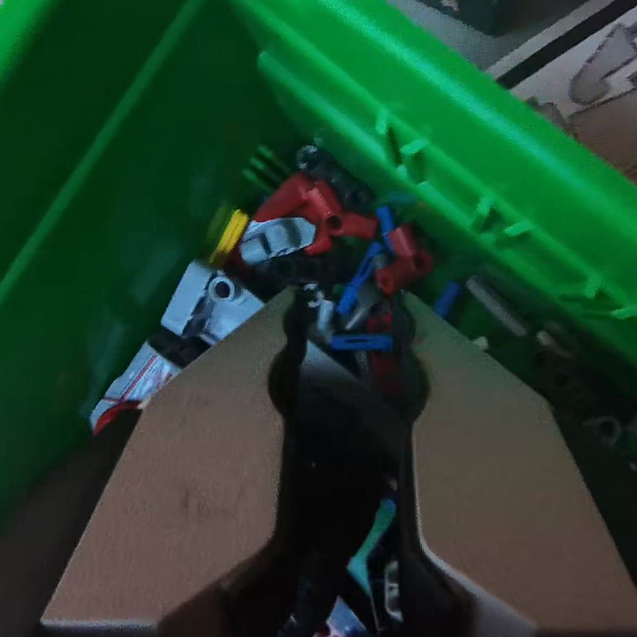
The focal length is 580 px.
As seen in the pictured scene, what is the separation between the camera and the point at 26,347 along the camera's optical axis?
138mm

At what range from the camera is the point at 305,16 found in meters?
0.09

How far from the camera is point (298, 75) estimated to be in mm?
124

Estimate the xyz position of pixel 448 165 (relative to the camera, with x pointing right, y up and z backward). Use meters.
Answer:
(0.023, 0.026, -0.100)

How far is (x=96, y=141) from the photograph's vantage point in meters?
0.11

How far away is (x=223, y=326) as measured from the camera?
0.18 metres

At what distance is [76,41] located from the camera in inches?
3.80

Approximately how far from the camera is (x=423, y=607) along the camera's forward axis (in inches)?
2.79

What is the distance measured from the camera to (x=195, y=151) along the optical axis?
0.14 m

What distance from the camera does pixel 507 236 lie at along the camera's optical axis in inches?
4.26
